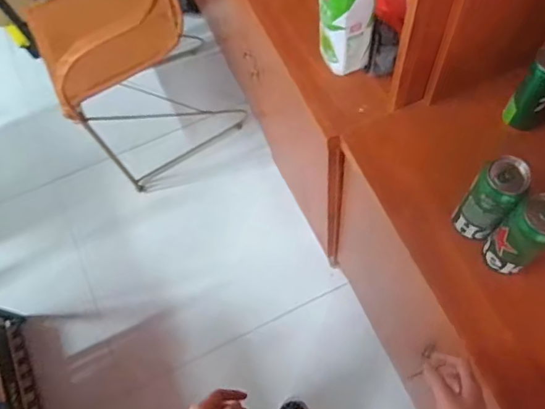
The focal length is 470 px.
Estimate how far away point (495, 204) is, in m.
0.618
